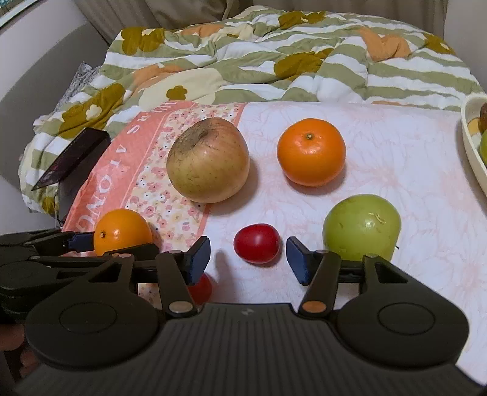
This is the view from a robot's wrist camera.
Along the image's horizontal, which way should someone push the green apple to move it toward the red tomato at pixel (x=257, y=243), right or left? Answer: Left
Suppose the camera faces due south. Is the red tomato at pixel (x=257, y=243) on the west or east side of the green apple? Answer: East
